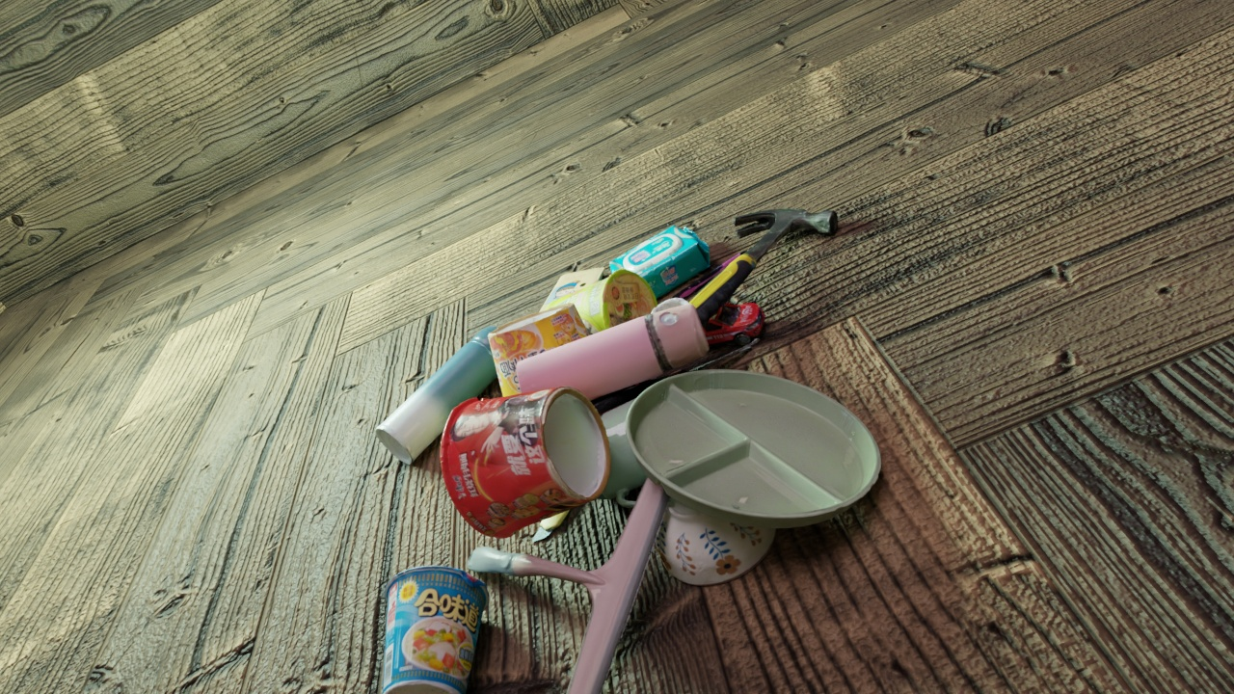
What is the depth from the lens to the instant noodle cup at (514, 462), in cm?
82.5
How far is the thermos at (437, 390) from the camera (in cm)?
117.6
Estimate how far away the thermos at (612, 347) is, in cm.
93.8
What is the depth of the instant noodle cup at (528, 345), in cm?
104.0
